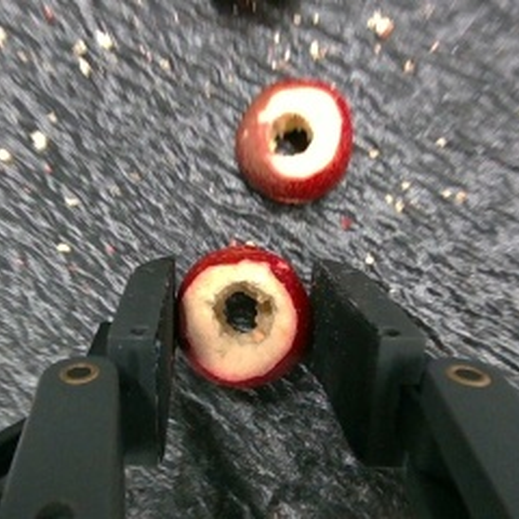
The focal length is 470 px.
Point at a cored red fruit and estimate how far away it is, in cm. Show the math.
Position in the image: (262, 297)
Edges: (243, 247), (243, 386)
Apparent size = 386 - 247 = 139 px
Physical size ≈ 2.7 cm
Depth = focal length × physical size / apparent size = 470 × 2.7 / 139 = 9.1 cm
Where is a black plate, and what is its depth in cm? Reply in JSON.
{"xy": [517, 267], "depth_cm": 10.8}
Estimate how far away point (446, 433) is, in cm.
5.8
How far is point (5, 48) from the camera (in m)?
0.138
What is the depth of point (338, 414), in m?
0.086
